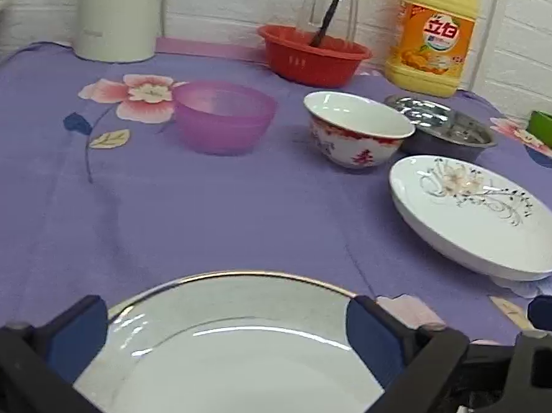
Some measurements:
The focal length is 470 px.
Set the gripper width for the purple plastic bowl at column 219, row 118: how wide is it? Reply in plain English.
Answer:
The purple plastic bowl at column 219, row 118: about 8.7 centimeters.
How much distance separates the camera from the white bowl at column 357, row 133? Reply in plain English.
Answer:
39.3 centimeters.
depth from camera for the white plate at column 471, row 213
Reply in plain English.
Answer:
Its depth is about 39.4 centimeters.
